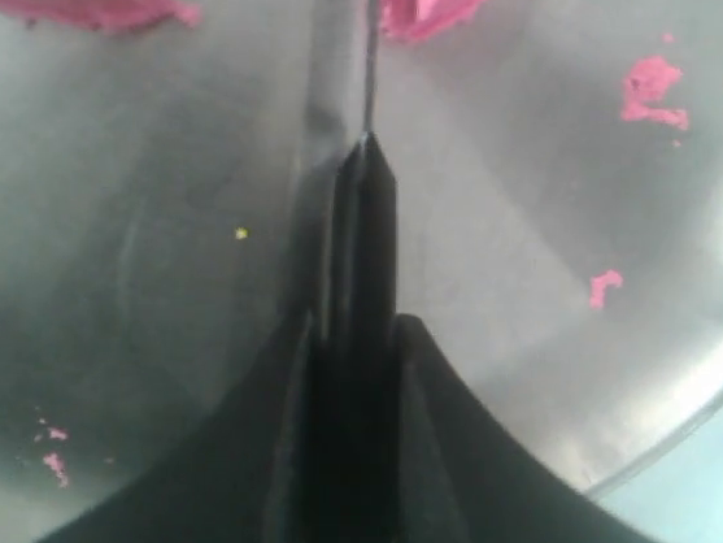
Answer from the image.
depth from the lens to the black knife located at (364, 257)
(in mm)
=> around 113 mm
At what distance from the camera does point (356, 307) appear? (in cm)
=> around 11.3 cm
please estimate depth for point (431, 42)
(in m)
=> around 0.124 m
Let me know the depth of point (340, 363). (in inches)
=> around 4.4 in
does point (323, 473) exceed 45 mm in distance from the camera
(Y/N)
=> Y
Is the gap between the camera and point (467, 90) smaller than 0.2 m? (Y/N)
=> Y
